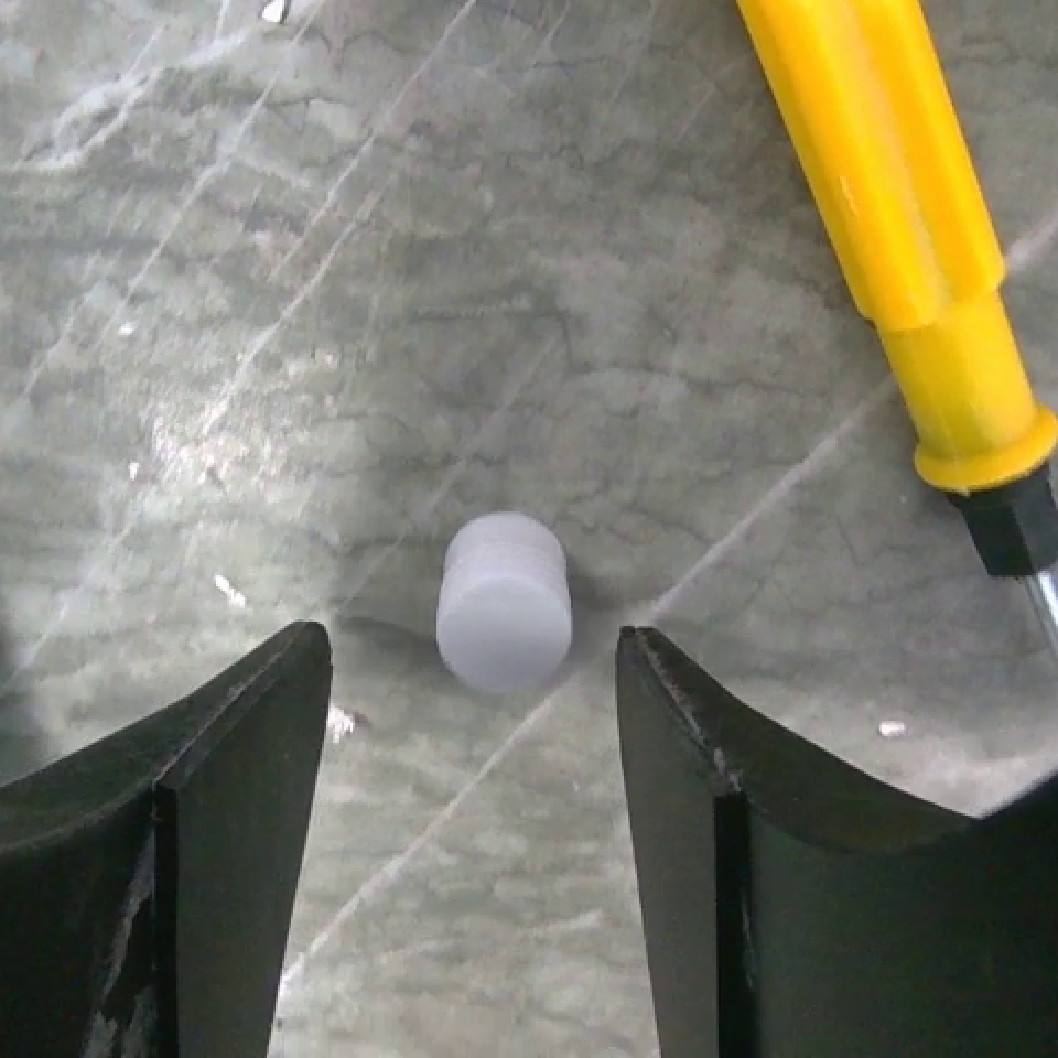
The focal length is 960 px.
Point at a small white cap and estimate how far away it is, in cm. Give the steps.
Location: (503, 602)
Edges: (503, 512), (503, 693)
Size in pixels = 693 − 512 = 181 px
Real size ≈ 2.8 cm
Depth = focal length × real size ÷ size in pixels = 960 × 2.8 ÷ 181 = 14.9 cm
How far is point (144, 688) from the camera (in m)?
0.17
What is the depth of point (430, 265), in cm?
13.6
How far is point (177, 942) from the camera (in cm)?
7.9
